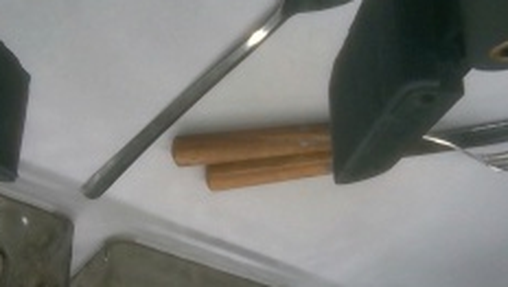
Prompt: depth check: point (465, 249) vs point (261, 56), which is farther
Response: point (465, 249)

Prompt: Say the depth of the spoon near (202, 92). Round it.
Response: 0.21 m

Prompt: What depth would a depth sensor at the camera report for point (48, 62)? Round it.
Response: 0.18 m

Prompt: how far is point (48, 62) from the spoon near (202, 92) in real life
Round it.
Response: 0.06 m

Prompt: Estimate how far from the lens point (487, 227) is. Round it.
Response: 0.33 m

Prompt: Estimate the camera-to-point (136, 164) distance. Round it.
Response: 0.23 m

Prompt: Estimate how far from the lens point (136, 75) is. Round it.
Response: 0.19 m

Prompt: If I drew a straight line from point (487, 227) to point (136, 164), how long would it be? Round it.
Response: 0.24 m

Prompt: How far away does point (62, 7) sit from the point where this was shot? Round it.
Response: 0.17 m

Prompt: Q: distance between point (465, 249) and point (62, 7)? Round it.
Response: 0.31 m

